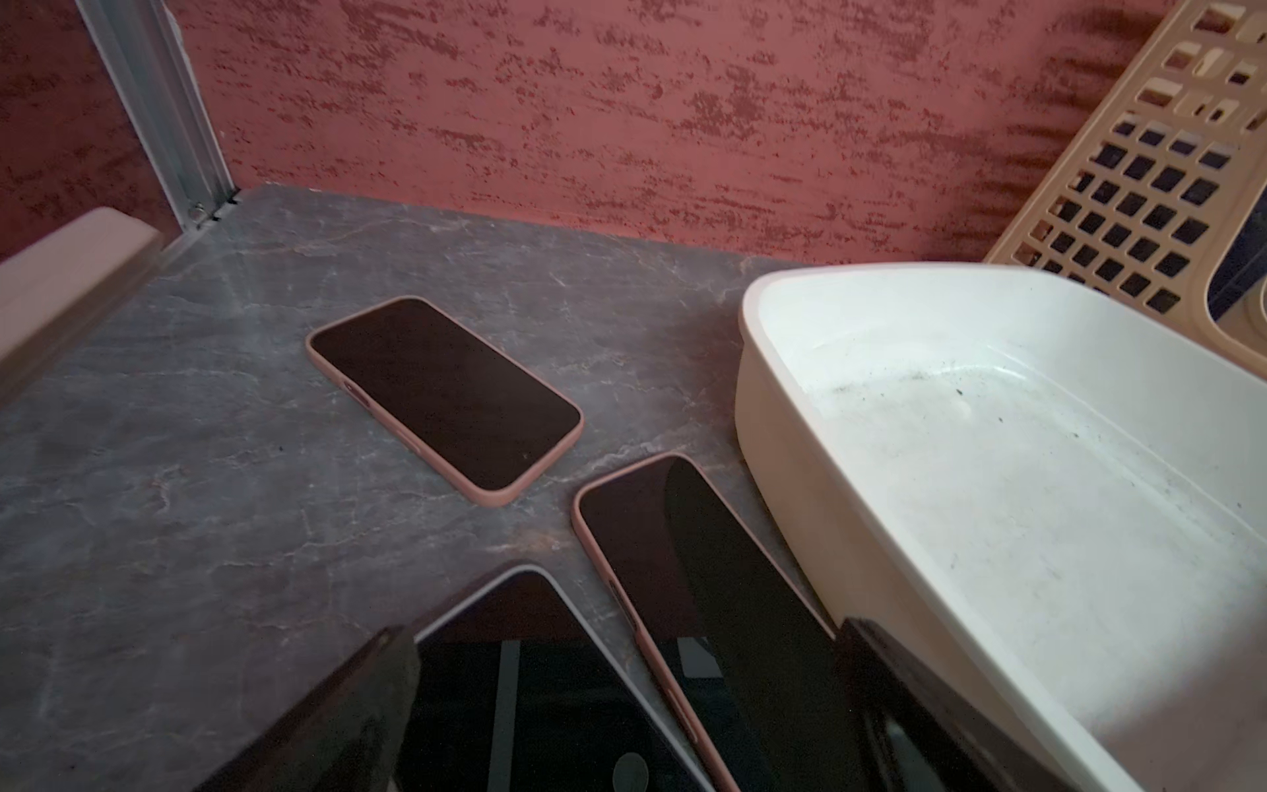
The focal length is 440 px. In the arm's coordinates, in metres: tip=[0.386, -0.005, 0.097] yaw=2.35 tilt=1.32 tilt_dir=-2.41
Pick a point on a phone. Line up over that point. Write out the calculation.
Phone: pixel (464, 405)
Spot straight below the gripper: (583, 742)
Offset right in the image ~ -0.074 m
Offset up in the image ~ 0.135 m
Image right, in the arm's axes = (cos(yaw), sin(yaw)) = (cos(2.35), sin(2.35)) = (-0.703, 0.711)
Image up, in the arm's axes = (-sin(yaw), cos(yaw)) = (-0.711, -0.703)
Move = offset right * image right + offset up * image up = -0.074 * (-0.703, 0.711) + 0.135 * (-0.711, -0.703) = (-0.044, -0.148) m
Goal = tip + move = (0.386, -0.005) + (-0.044, -0.148) = (0.342, -0.153) m
Distance to move = sqrt((-0.044)**2 + (-0.148)**2) = 0.154 m
Lined up before the move (within 0.02 m)? 0.154 >= 0.02, so no
